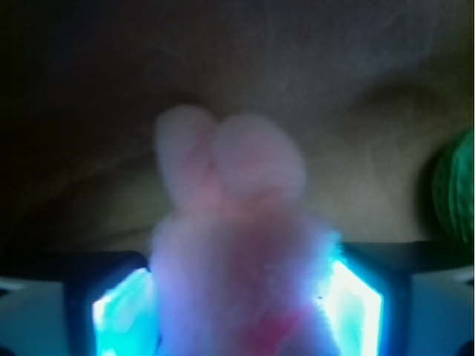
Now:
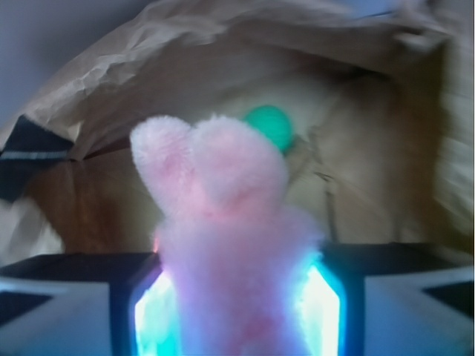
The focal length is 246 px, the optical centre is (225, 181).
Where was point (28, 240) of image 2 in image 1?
out of view
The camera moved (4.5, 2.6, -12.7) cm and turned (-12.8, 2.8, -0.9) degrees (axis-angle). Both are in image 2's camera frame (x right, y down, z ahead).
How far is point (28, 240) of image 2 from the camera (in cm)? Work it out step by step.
Match in image 1: out of view, so can't triangulate
Depth by eye ≈ 10.2 cm
